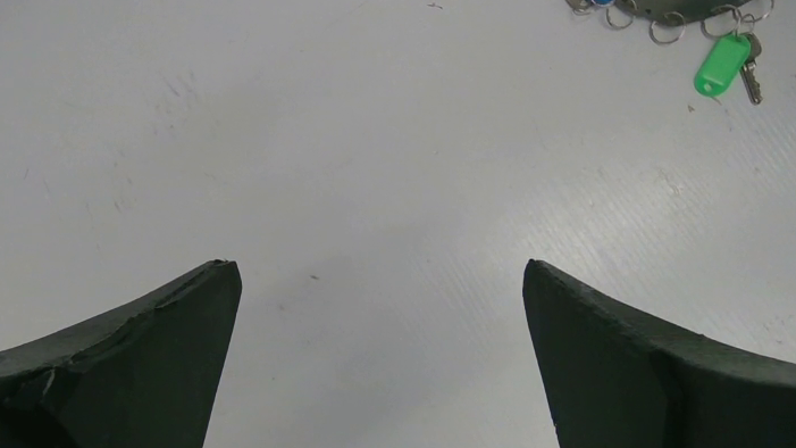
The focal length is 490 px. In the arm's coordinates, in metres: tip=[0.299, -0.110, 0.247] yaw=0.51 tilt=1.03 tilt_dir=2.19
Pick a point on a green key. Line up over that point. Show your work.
Green key: at (729, 52)
Where the gripper would land: (434, 277)
Error right in the picture ≈ 0.208 m
Error up in the picture ≈ 0.154 m
Picture right, in the arm's axes = (cos(yaw), sin(yaw)) = (cos(0.51), sin(0.51)) = (0.873, 0.488)
Picture up, in the arm's axes = (-sin(yaw), cos(yaw)) = (-0.488, 0.873)
Move = error right × picture right + error up × picture up = 0.208 × (0.873, 0.488) + 0.154 × (-0.488, 0.873) = (0.106, 0.236) m
New position = tip + move = (0.299, -0.110) + (0.106, 0.236) = (0.405, 0.126) m
Length of the move = √(0.106² + 0.236²) = 0.259 m
Lined up to begin with (within 0.02 m)? 0.259 ≥ 0.02, so no
